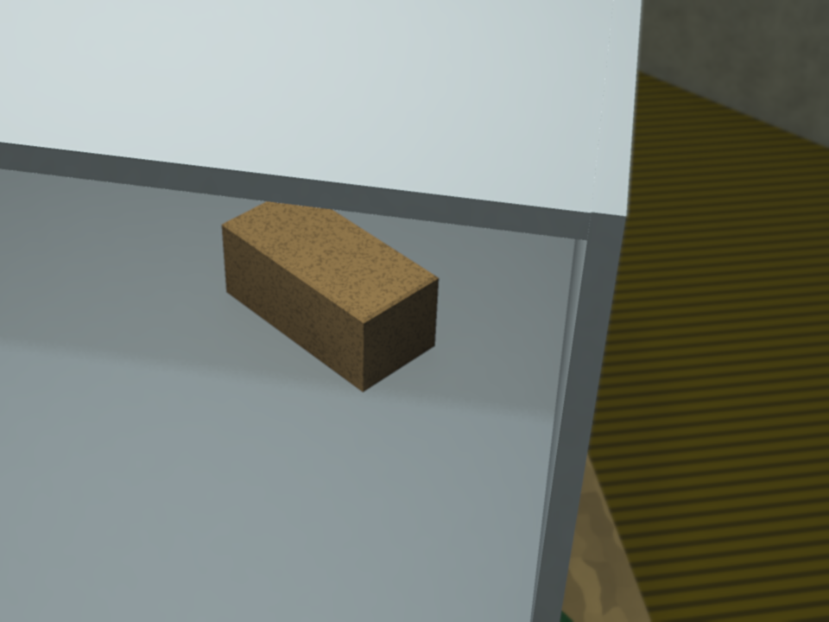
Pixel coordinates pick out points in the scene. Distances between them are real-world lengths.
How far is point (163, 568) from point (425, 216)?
0.15m

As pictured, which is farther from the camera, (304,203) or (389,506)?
(389,506)

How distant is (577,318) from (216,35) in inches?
3.47

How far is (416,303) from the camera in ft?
1.24

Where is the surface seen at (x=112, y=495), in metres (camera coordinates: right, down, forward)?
(-0.078, 0.047, 0.348)

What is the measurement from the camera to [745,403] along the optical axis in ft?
8.15

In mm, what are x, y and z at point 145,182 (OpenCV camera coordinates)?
(-45, -21, 226)

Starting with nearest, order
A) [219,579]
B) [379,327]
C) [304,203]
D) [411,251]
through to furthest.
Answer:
[304,203] → [219,579] → [379,327] → [411,251]

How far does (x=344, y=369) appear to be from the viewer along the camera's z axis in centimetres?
38.1

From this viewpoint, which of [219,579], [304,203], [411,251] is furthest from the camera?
[411,251]

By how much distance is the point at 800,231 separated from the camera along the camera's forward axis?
9.534ft

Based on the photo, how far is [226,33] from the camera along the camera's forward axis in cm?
25.7

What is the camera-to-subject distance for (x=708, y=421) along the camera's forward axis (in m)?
2.45

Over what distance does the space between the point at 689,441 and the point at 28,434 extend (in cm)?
213.3

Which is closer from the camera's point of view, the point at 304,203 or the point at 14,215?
the point at 304,203

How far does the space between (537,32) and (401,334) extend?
136 mm

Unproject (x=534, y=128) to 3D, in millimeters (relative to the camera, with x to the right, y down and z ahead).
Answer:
(21, -32, 234)

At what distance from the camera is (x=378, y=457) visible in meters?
0.36

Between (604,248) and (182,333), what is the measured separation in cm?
20.5

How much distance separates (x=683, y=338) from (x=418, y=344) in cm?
229.3

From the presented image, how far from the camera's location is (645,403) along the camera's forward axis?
2.48 meters

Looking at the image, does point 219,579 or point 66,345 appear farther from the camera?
point 66,345

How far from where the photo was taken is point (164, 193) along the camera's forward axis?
452 millimetres
